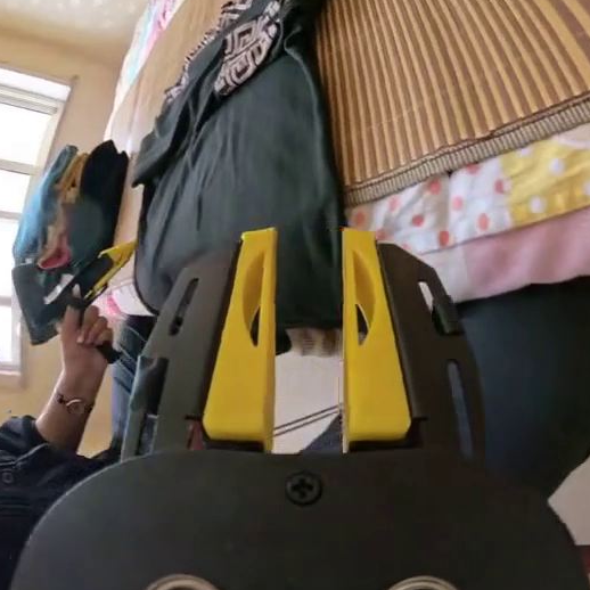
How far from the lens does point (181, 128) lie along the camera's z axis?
0.459 metres

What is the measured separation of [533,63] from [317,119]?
170mm

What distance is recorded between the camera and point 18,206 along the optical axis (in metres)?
1.590

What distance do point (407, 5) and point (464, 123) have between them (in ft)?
0.437

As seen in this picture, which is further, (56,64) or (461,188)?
(56,64)

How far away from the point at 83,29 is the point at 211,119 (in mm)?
2211

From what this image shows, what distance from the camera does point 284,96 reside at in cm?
27.5

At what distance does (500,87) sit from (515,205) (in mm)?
75

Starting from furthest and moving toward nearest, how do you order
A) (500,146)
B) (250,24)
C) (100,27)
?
(100,27) > (250,24) > (500,146)

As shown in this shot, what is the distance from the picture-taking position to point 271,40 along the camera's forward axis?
0.928 ft

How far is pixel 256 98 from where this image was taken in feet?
1.025

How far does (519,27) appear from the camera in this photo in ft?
0.398

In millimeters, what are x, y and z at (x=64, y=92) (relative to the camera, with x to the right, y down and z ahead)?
(-1668, -1340, 1599)

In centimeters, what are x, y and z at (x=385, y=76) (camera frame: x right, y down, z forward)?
(7.1, -16.8, 20.3)

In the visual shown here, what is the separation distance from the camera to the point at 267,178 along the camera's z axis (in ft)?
0.931

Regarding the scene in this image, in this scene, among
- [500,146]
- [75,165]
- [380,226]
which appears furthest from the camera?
[75,165]

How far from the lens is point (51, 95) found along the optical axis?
159.2 centimetres

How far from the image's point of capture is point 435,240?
0.191 metres

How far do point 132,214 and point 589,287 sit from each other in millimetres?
850

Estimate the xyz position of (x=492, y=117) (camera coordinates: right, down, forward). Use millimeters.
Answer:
(117, -100, 145)

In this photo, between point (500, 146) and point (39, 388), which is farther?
point (39, 388)

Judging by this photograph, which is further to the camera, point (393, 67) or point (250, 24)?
point (250, 24)

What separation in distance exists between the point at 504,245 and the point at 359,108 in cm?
15.6
